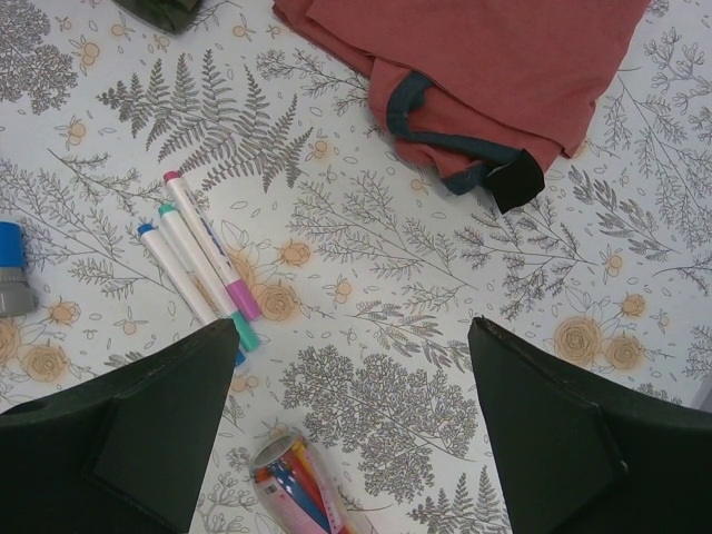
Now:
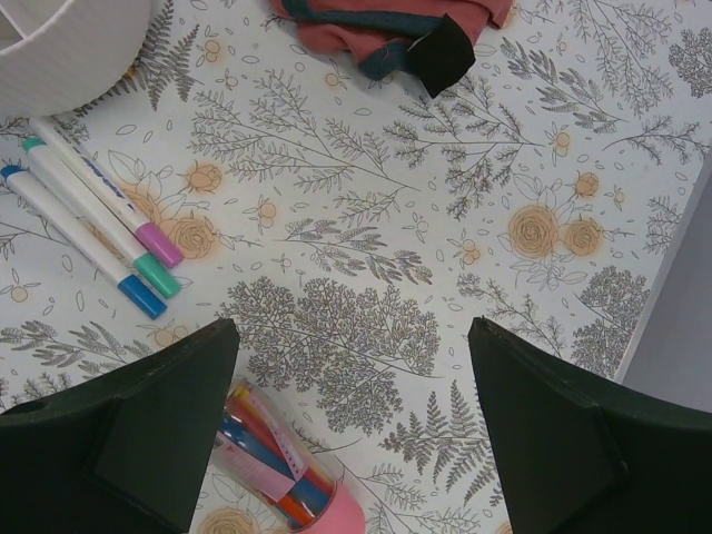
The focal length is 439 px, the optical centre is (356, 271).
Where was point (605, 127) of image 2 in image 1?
[657, 255]
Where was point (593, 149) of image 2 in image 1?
[643, 274]
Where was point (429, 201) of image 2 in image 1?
[486, 301]
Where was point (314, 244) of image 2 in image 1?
[379, 323]
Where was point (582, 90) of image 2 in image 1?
[639, 220]
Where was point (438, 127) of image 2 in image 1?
[503, 236]
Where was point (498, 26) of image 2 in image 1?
[569, 156]
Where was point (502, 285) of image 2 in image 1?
hidden
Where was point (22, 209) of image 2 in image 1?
[146, 259]
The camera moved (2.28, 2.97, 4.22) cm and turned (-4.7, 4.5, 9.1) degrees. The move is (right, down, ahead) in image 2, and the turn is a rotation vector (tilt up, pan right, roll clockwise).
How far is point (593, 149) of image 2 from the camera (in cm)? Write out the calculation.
In image 1: (643, 274)
Lens distortion: small
With the camera's turn undone = (643, 274) rotated by (4.7, -4.5, -9.1) degrees = (592, 198)
Parallax in y = 198 − 149 = 49 px
Pixels from centre = 198 − 271 = -73 px
Depth = (focal length × move down − pixels from centre × move ahead) / parallax = (439 × 2.97 − (-73) × 4.22) / 49 = (1303.83 − (-308.06)) / 49 = 1611.89 / 49 = 32.9 cm
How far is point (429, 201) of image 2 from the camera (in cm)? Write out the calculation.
In image 1: (486, 301)
Lens distortion: small
With the camera's turn undone = (486, 301) rotated by (4.7, -4.5, -9.1) degrees = (450, 247)
Parallax in y = 247 − 201 = 46 px
Pixels from centre = 247 − 271 = -24 px
Depth = (focal length × move down − pixels from centre × move ahead) / parallax = (439 × 2.97 − (-24) × 4.22) / 46 = (1303.83 − (-101.28)) / 46 = 1405.11 / 46 = 30.5 cm
